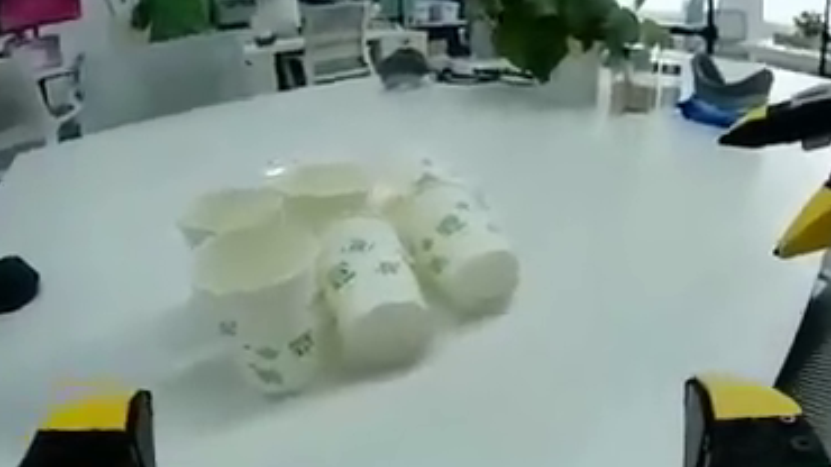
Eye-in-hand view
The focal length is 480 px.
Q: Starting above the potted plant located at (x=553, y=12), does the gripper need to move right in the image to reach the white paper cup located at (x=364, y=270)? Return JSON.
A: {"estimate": "no"}
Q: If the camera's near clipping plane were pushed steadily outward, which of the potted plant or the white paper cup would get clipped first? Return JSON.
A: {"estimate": "the white paper cup"}
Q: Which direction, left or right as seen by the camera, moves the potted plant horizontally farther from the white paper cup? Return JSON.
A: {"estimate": "right"}
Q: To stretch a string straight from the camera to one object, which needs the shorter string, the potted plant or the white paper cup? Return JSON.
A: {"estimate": "the white paper cup"}
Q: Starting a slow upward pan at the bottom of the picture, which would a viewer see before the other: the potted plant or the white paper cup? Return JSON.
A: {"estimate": "the white paper cup"}
